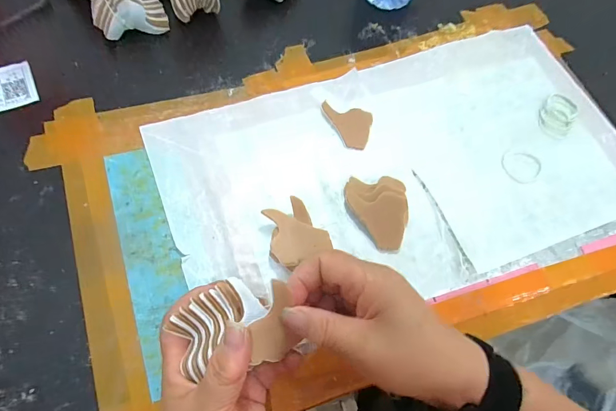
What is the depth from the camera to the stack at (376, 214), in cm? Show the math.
Edge pixels: (384, 176), (384, 252)
Real size across the view ≈ 7.4 cm
Apparent size = 252 - 176 = 76 px
Focal length ≈ 370 px
Distance = focal length * real size / apparent size = 370 * 7.4 / 76 = 36.0 cm
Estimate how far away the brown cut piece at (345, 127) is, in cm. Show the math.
Edge pixels: (321, 111), (372, 122)
Real size across the view ≈ 5.8 cm
Apparent size = sqrt((372 - 321)^2 + (122 - 111)^2) = 52 px
Distance = focal length * real size / apparent size = 370 * 5.8 / 52 = 41.3 cm
